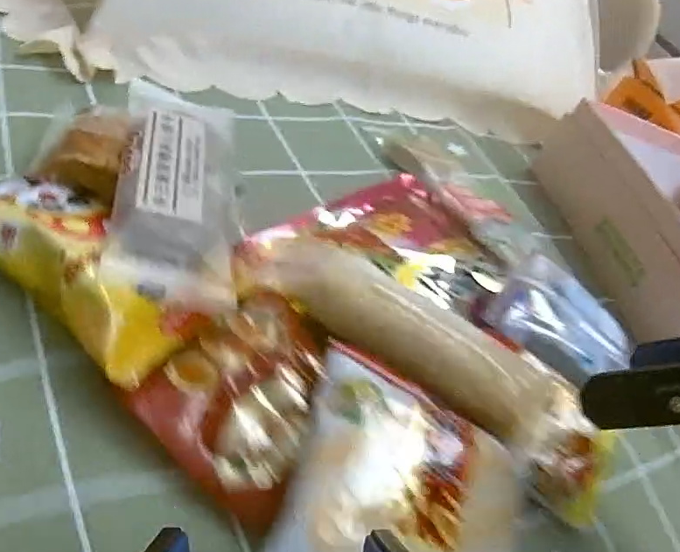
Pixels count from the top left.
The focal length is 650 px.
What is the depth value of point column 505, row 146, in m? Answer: 0.455
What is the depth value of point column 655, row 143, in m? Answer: 0.457
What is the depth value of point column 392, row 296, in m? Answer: 0.244
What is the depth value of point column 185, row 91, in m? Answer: 0.352
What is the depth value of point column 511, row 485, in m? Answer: 0.215
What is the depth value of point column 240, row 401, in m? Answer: 0.206
